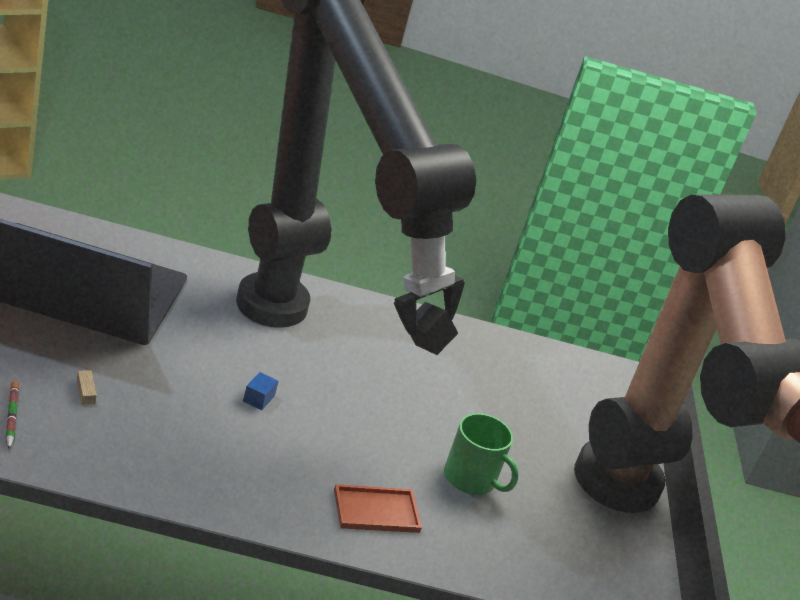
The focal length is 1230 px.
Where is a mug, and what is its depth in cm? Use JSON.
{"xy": [477, 461], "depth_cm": 179.4}
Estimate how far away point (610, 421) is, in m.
1.848
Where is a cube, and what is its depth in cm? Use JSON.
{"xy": [433, 328], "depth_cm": 172.3}
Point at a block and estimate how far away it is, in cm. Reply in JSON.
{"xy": [260, 391], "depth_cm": 185.4}
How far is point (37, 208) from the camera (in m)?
2.165
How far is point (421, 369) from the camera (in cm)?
205.5
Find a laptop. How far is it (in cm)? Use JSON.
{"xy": [84, 283], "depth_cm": 183.5}
